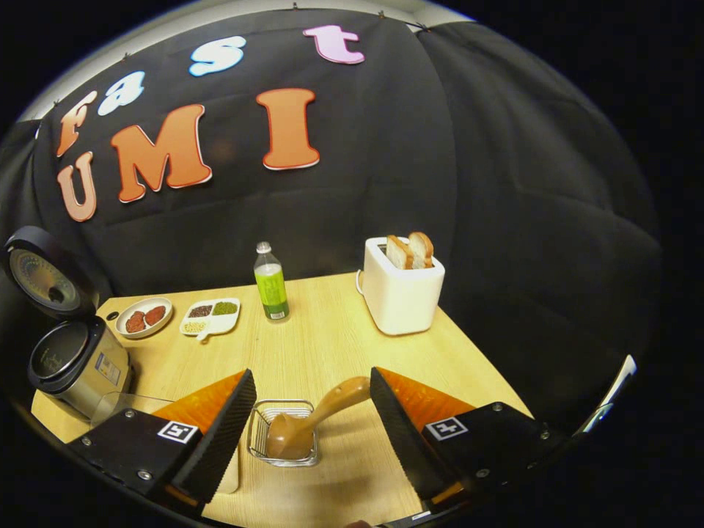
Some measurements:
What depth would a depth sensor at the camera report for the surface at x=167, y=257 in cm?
58.3
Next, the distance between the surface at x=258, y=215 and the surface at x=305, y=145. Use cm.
26.3
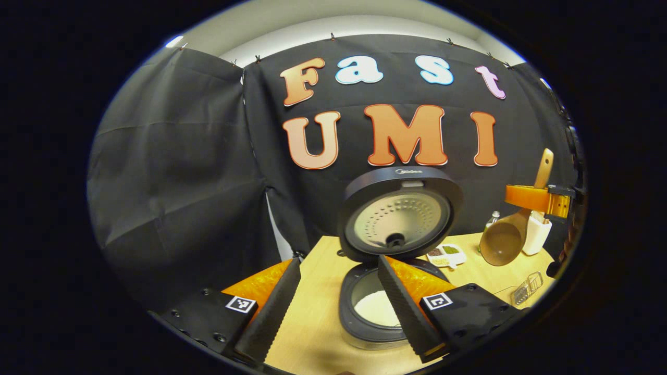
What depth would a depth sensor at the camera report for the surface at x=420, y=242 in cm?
31.5
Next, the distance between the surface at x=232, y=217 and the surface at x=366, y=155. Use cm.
74.9
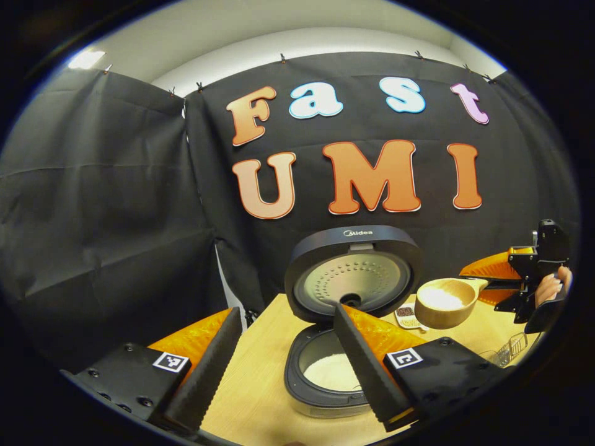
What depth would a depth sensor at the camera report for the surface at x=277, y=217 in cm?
90.1
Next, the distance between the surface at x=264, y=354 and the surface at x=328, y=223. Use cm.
60.0
